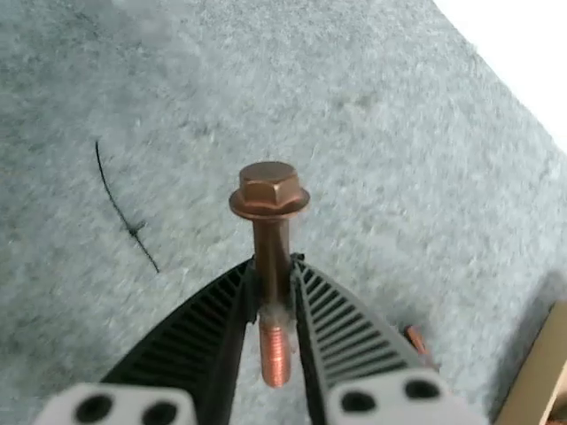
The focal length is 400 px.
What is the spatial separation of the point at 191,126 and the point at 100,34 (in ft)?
0.34

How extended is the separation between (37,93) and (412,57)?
33.8 centimetres

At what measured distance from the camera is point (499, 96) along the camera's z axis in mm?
427

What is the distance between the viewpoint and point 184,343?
93 mm

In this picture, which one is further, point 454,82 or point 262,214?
point 454,82

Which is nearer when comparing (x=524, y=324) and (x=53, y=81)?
(x=53, y=81)

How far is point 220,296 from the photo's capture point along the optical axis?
0.11 meters

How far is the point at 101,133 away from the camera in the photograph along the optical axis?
30.6 cm

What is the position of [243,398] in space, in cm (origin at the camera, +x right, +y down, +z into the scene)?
(-2.9, 13.6, 29.3)

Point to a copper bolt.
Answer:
[270,198]

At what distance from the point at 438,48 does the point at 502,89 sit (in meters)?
0.09

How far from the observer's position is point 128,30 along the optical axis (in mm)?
329

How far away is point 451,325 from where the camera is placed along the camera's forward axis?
0.35 metres

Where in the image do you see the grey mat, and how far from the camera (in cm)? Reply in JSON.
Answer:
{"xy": [177, 106], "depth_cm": 32.6}

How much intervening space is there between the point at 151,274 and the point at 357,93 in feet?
0.80

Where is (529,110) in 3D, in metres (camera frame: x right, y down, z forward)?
(0.268, -0.111, 0.435)

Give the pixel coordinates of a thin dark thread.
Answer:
[133,230]

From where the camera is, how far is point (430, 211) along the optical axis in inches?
14.64

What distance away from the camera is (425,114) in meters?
0.40

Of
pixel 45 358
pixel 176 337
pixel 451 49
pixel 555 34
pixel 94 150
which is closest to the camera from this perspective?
pixel 176 337
